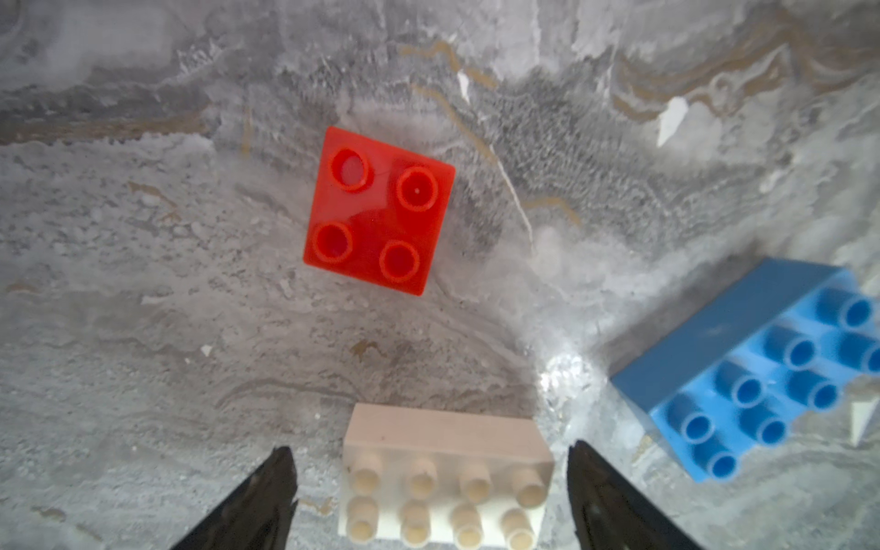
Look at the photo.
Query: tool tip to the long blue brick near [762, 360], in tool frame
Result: 9.8 centimetres right / 2.8 centimetres up / 0.9 centimetres forward.
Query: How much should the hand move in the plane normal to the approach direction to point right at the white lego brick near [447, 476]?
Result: 0.5 centimetres right / 0.4 centimetres down.
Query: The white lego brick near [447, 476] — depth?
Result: Around 9.4 centimetres.
